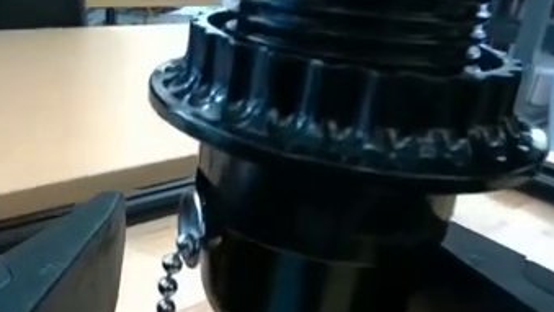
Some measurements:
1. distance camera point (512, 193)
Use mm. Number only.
597
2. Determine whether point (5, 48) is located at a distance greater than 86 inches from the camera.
No.
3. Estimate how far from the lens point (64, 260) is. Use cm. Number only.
7.1
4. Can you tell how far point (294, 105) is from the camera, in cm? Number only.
7.3
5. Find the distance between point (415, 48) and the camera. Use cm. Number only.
7.5
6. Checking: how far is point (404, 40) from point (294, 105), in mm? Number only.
17
